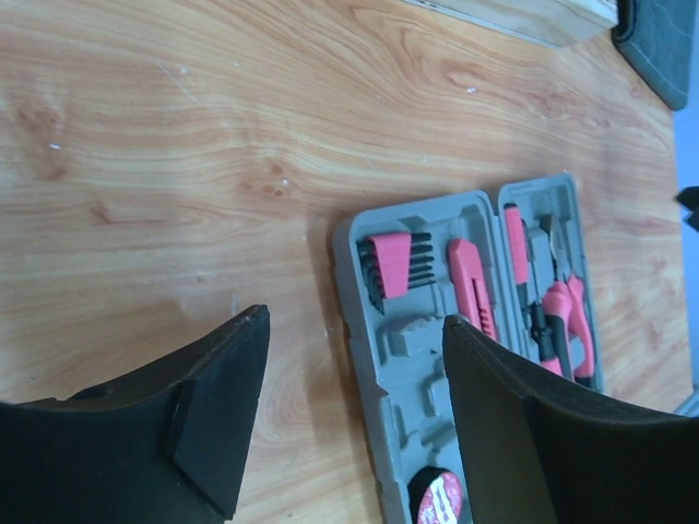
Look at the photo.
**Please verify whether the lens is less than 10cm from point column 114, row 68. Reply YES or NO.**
NO

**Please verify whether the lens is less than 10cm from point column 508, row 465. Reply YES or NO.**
YES

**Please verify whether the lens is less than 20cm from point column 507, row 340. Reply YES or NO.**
NO

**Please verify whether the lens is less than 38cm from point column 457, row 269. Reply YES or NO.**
YES

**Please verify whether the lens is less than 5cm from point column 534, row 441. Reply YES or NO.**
NO

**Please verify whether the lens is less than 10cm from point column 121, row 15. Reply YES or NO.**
NO

